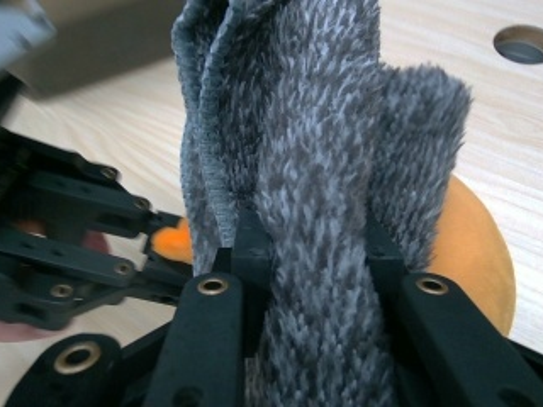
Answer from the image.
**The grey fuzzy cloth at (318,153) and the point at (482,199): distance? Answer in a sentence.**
They're about 22 centimetres apart.

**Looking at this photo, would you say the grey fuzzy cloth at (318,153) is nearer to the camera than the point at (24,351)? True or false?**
true

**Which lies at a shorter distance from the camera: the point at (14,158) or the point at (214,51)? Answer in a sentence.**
The point at (214,51) is nearer the lens.

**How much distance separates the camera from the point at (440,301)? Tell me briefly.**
About 7 centimetres.

